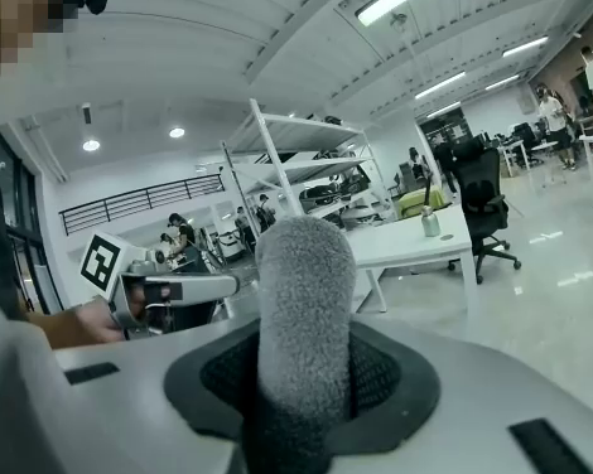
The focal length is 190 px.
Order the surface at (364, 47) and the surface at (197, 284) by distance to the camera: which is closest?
That's the surface at (197, 284).
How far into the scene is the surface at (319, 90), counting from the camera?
The camera is 9.0 feet from the surface at (319, 90).
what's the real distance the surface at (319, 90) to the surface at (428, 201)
Close to 8.6 feet.
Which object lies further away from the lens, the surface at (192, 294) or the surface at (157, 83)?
the surface at (157, 83)
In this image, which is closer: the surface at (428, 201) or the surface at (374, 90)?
The surface at (428, 201), by the look of it.
